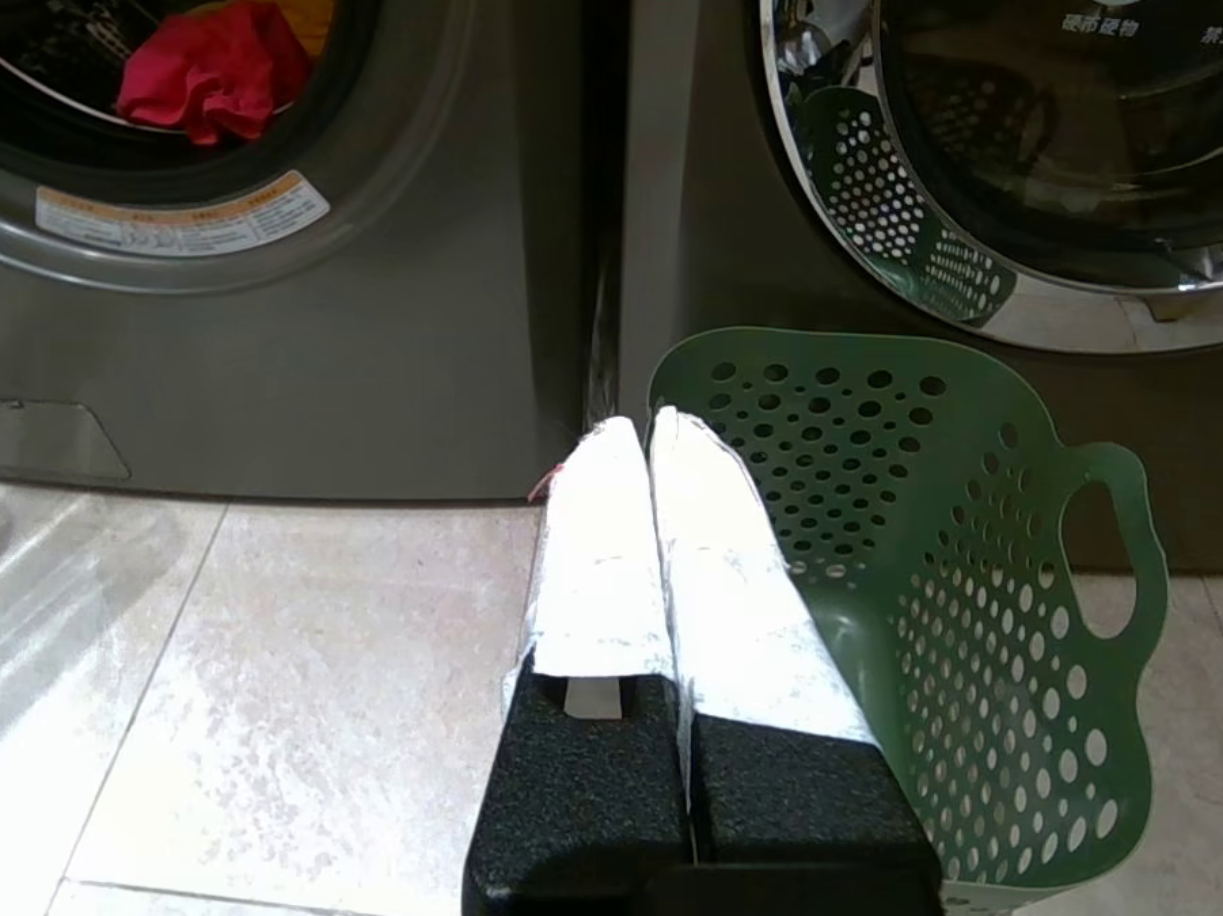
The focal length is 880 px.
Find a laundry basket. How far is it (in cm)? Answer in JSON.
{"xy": [916, 472], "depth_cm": 70.4}
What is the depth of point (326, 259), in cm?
67.8
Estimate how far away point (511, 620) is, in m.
0.851
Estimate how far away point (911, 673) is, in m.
0.777
